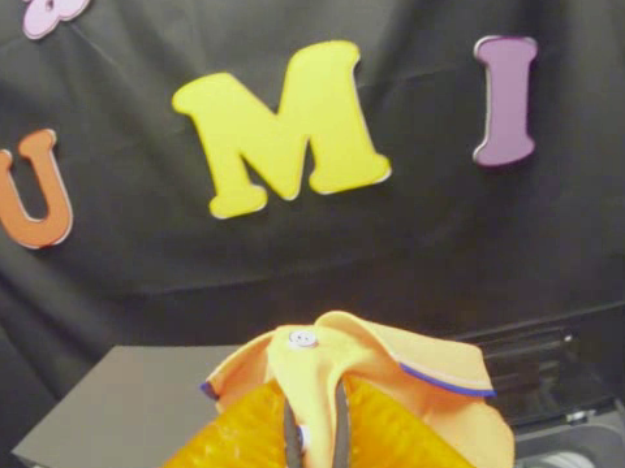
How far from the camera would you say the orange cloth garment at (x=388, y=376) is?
15 centimeters.

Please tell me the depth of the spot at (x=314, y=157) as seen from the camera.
77 centimeters.

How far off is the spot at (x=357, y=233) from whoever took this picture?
83 centimeters.

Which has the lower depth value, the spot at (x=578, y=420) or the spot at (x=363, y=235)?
The spot at (x=578, y=420).

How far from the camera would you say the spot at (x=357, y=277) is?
86 centimeters.

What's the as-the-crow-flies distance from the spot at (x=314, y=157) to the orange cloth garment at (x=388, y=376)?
66 centimeters.

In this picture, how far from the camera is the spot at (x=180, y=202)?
83 centimeters.

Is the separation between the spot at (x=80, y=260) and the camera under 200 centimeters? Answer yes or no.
Yes.

